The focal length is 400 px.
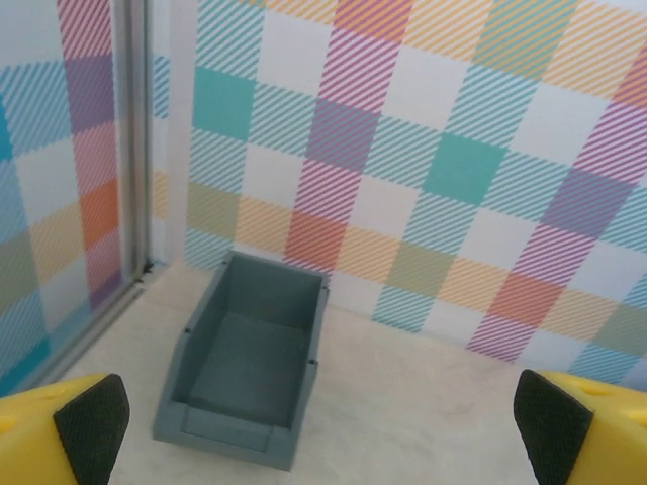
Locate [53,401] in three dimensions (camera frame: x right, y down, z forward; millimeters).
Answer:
(-50, 30, 75)

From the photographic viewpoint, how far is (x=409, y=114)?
1.715ft

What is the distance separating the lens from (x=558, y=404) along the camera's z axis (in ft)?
0.253

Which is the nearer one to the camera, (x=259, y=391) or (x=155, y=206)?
(x=259, y=391)

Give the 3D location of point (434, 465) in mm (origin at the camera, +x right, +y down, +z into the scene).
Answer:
(145, 276, 490)

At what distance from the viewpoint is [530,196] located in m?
0.547

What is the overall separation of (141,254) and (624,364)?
84.4 cm

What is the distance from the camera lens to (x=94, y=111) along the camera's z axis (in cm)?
50.3

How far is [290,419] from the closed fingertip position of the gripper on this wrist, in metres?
0.390

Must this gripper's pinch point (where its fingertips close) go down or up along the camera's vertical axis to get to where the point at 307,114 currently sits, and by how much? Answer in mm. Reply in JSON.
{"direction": "up", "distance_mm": 213}

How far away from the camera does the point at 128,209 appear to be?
0.644 meters

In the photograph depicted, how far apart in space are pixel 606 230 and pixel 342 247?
37.7 centimetres

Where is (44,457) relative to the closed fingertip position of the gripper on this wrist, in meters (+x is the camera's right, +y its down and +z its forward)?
(-0.047, 0.001, -0.026)

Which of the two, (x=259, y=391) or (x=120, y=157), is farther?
(x=120, y=157)

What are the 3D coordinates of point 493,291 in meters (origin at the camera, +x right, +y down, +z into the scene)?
(0.281, 0.076, 0.631)

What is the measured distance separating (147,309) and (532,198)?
585 millimetres

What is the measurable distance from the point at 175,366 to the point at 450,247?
42.0 centimetres

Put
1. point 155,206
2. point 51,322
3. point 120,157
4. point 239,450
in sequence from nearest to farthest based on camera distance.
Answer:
point 239,450
point 51,322
point 120,157
point 155,206

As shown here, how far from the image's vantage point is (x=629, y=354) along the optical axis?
642mm

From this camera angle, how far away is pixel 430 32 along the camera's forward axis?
0.472m

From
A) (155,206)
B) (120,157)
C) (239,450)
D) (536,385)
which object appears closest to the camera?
(536,385)

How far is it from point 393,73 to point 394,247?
0.833 feet

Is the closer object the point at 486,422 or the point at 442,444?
the point at 442,444

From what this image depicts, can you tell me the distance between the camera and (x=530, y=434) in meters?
0.088

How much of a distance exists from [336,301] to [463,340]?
23.1cm

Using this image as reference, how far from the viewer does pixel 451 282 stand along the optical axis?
2.087 feet

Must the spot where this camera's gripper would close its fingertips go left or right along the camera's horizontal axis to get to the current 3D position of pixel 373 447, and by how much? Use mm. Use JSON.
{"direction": "right", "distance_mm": 69}
